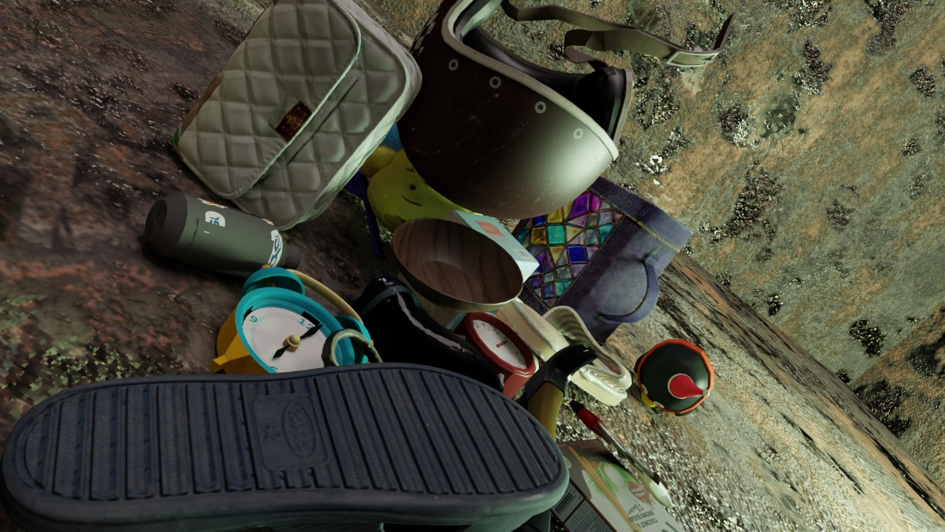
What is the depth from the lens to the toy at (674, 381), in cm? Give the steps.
Edge pixels: (635, 375), (714, 375)
Real size parallel to the image plane ≈ 10.2 cm
Size in the image = 714 − 635 = 79 px
Focal length ≈ 680 px
Depth = focal length × real size ÷ size in the image = 680 × 10.2 ÷ 79 = 87.8 cm
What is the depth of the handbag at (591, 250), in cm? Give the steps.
Edge pixels: (515, 227), (656, 301)
Real size parallel to the image plane ≈ 20.8 cm
Size in the image = √((656 − 515)² + (301 − 227)²) = 159 px
Depth = focal length × real size ÷ size in the image = 680 × 20.8 ÷ 159 = 89.0 cm
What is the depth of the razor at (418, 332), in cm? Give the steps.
Edge pixels: (376, 277), (501, 390)
Real size parallel to the image plane ≈ 13.8 cm
Size in the image = √((501 − 376)² + (390 − 277)²) = 169 px
Depth = focal length × real size ÷ size in the image = 680 × 13.8 ÷ 169 = 55.5 cm
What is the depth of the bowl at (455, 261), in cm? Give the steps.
Edge pixels: (397, 261), (536, 262)
Real size parallel to the image plane ≈ 12.0 cm
Size in the image = √((536 − 397)² + (262 − 261)²) = 139 px
Depth = focal length × real size ÷ size in the image = 680 × 12.0 ÷ 139 = 58.7 cm
